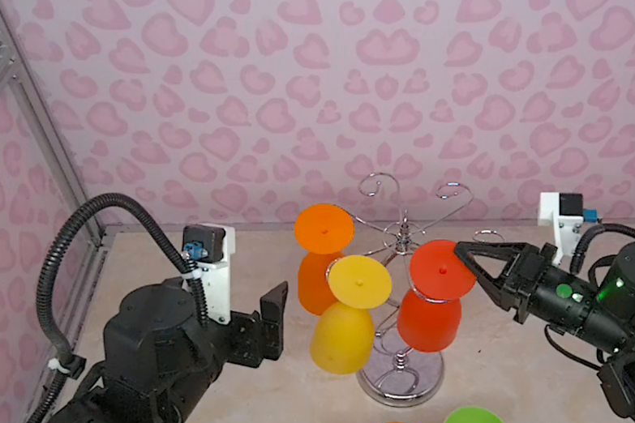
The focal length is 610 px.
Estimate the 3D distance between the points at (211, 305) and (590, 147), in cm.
84.7
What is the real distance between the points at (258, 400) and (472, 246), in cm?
48.8
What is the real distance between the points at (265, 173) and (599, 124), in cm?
62.0
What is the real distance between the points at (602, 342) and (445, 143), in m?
0.607
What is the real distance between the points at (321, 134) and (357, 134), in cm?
6.5
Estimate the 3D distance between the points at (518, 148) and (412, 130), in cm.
20.7
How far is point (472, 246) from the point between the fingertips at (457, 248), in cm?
1.7
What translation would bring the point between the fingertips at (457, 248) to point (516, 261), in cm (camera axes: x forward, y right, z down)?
-3.5, 5.7, 1.6
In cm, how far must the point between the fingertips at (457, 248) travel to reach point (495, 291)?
7.3
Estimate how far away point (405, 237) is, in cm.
76.7
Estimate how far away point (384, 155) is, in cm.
113.7
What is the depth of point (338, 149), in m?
1.126
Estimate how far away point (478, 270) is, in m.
0.662
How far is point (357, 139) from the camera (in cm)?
111.3
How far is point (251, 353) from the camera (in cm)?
59.5
